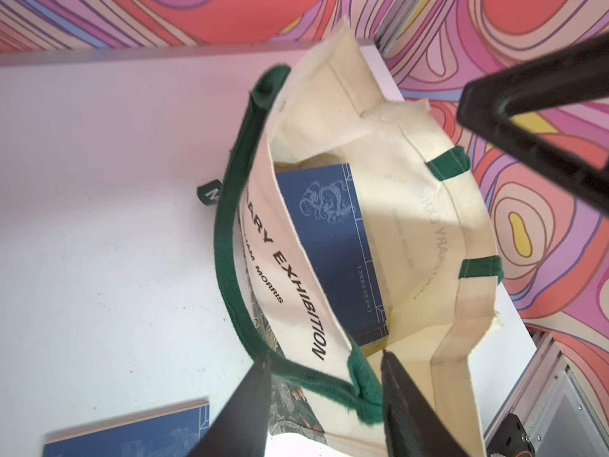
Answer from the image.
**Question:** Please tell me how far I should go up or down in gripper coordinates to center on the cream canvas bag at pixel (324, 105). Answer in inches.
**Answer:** 2.9 up

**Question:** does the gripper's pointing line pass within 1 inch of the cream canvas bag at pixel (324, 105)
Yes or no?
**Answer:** No.

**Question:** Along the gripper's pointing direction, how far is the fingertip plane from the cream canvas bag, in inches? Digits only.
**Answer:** 7.5

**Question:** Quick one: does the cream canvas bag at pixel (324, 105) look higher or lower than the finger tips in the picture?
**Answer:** Higher.

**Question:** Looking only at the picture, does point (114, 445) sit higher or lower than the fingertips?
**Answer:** Lower.

